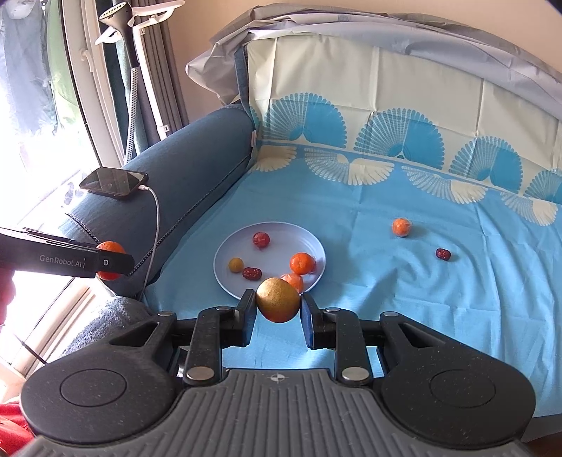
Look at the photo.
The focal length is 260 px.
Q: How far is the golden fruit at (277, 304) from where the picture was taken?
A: 12.3 cm.
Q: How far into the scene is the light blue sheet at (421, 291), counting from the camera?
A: 39.0 cm.
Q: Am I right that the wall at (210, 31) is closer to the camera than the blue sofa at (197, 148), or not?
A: No.
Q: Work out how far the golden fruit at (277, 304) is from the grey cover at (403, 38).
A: 72.2 cm.
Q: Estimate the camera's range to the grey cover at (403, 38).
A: 47.8 cm.
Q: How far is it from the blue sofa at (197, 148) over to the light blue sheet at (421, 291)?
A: 56.4 cm.
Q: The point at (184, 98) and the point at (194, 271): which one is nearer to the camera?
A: The point at (194, 271).
